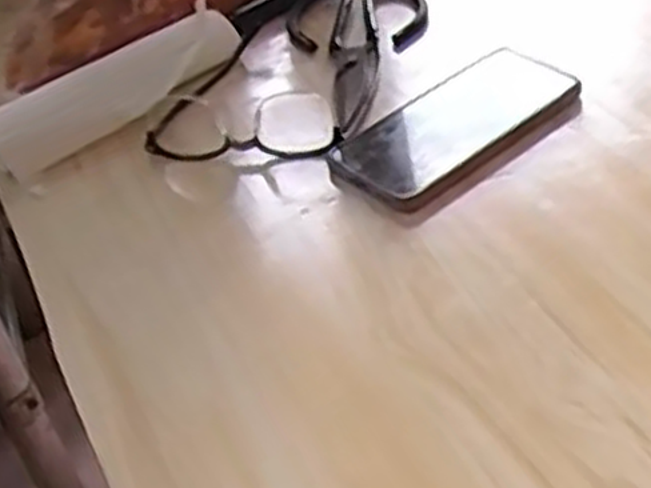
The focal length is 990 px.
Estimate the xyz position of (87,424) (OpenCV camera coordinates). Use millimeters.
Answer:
(-116, 88, 513)

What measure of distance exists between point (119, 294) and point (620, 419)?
0.28m

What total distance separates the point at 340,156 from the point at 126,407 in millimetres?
199

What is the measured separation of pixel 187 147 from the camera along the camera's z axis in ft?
2.14

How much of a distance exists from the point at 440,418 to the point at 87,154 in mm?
323

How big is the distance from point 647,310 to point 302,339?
0.576 feet

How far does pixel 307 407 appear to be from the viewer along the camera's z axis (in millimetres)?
481

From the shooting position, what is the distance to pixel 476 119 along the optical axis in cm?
61.2

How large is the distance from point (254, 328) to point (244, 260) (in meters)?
0.06

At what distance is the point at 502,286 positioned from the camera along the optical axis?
0.52 metres

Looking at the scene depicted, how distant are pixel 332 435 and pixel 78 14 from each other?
41.7cm

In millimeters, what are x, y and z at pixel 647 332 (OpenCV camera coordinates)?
(156, 43, 473)

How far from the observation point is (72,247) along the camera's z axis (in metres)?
0.60

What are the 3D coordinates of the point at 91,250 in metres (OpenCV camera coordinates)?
(-0.136, 0.002, 0.598)

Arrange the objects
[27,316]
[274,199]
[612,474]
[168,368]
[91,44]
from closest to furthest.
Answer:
[612,474], [168,368], [274,199], [91,44], [27,316]

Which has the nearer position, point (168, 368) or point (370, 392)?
point (370, 392)

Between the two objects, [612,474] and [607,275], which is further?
[607,275]

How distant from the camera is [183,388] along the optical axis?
1.694 feet

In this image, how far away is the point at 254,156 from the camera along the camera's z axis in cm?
63.7

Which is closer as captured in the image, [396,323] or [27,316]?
[396,323]

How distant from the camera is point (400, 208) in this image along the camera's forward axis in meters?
0.58

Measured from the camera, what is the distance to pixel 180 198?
0.62 metres

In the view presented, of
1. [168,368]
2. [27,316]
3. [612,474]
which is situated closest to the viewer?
[612,474]
